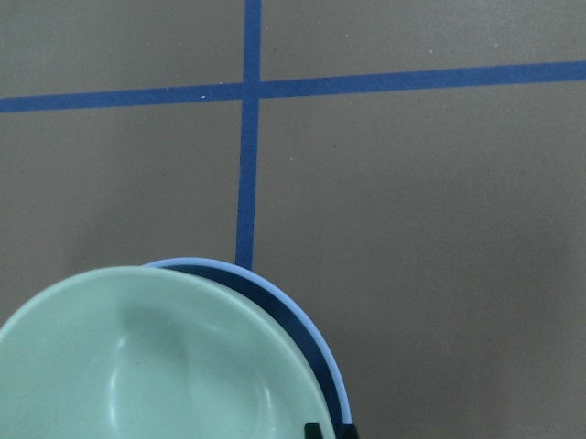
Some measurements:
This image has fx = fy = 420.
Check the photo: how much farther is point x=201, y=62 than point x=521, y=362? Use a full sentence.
The camera's distance to point x=201, y=62 is greater than its distance to point x=521, y=362 by 0.050 m.
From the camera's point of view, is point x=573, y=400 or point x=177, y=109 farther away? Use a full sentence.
Between point x=177, y=109 and point x=573, y=400, the one lying at greater depth is point x=177, y=109.
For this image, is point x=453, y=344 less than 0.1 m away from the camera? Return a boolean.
False
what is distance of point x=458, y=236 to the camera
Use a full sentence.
By my estimate, point x=458, y=236 is 0.213 m from the camera.
